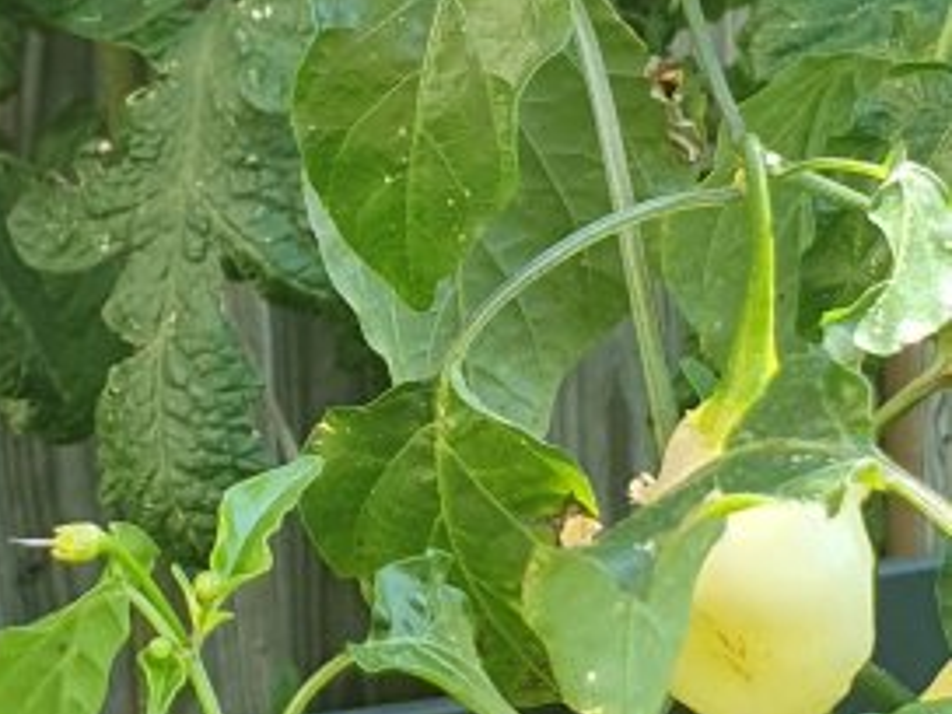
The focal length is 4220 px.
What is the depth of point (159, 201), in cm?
81.4
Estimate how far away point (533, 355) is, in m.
0.642
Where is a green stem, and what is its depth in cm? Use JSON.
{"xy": [624, 204], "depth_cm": 60.0}
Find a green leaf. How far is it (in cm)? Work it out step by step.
Location: (180, 267)
Edge pixels: (159, 540), (208, 15)
Size in pixels = sqrt((208 - 159)**2 + (540 - 15)**2) = 527 px
Physical size ~ 10.1 cm
Distance = focal length * physical size / size in pixels = 4220 * 10.1 / 527 = 80.9 cm
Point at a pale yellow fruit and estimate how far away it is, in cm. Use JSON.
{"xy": [778, 617], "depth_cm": 53.4}
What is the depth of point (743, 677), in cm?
54.2
